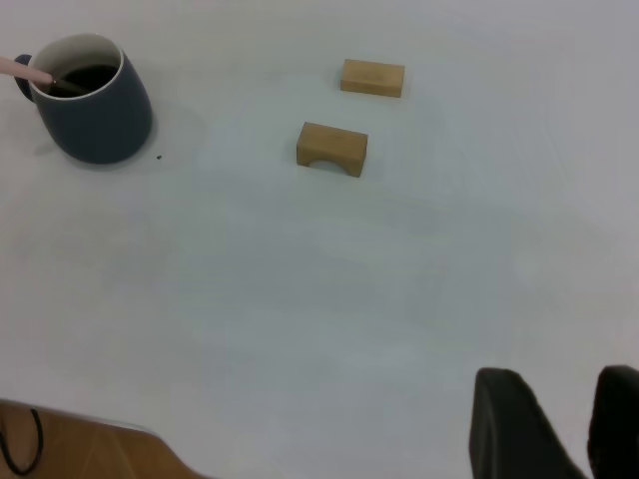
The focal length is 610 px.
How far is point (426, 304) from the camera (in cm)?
48.9
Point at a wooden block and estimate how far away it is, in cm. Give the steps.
Location: (320, 144)
Opposite edges: (298, 142), (364, 156)
Size in pixels = sqrt((364 - 298)**2 + (156 - 142)**2) = 67 px
Actual size ~ 6.0 cm
Distance from the camera = focal length * actual size / size in pixels = 610 * 6.0 / 67 = 54.6 cm
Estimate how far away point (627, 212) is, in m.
0.534
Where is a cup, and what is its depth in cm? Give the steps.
Location: (101, 127)
Opposite edges: (45, 125), (133, 68)
Size in pixels = sqrt((133 - 45)**2 + (125 - 68)**2) = 105 px
Actual size ~ 8.5 cm
Distance from the camera = focal length * actual size / size in pixels = 610 * 8.5 / 105 = 49.4 cm
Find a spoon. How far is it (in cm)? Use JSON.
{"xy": [21, 70], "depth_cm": 47.9}
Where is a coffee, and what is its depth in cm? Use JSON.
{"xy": [92, 77], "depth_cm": 52.3}
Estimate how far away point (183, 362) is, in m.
0.462
